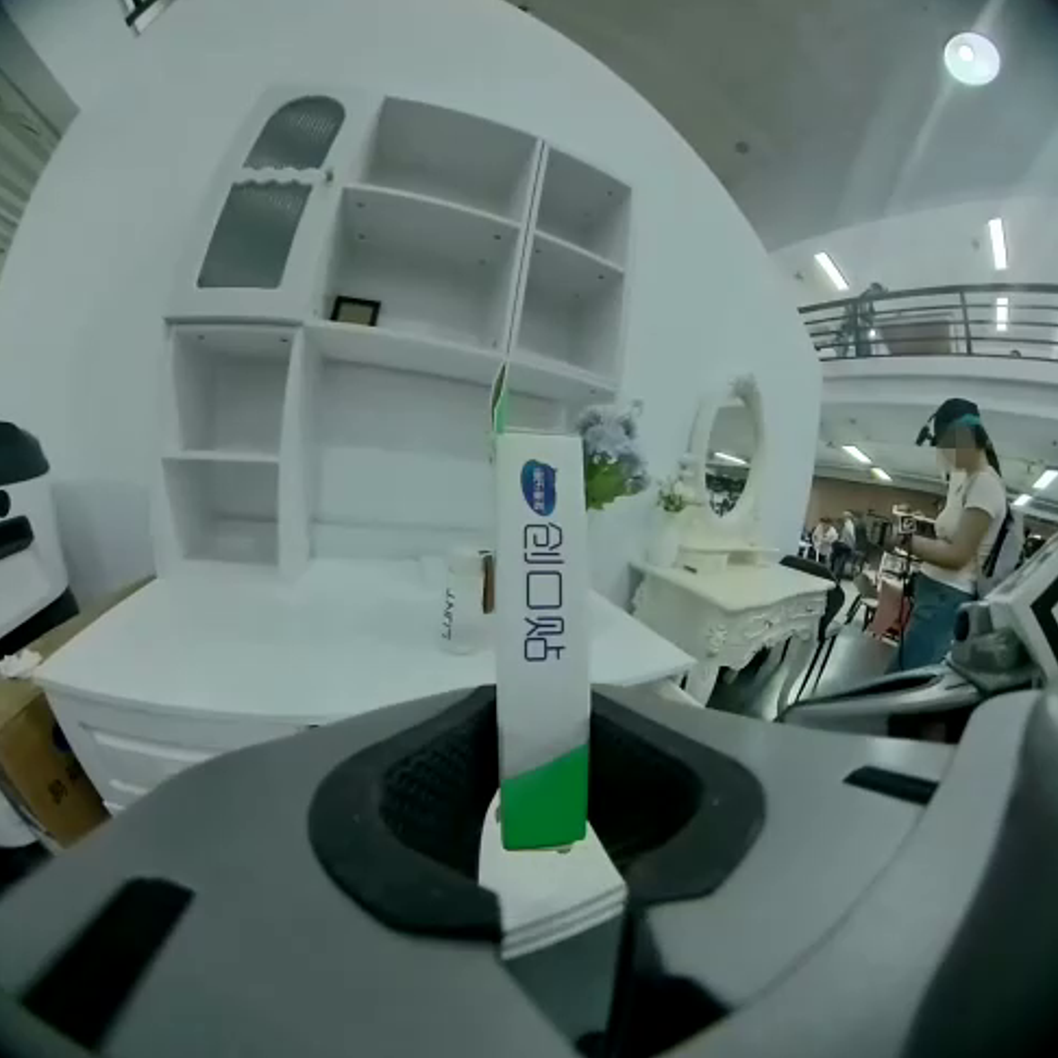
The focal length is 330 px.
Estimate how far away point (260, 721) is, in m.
0.278
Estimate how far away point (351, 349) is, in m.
0.623
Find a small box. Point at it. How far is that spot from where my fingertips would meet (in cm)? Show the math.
Where the fingertips would meet: at (542, 683), depth ≈ 11.0 cm
Small box: at (540, 471), depth ≈ 9.6 cm
Ahead = object depth - fingertip depth = 9.6 - 11.0 = -1.4 cm
Right of the fingertips ≈ -0.2 cm
Down from the fingertips ≈ -7.1 cm
Straight-line distance = sqrt(ahead^2 + right^2 + down^2) = sqrt((-1.4)^2 + (-0.2)^2 + (-7.1)^2) = 7.2 cm
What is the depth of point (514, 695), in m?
0.084
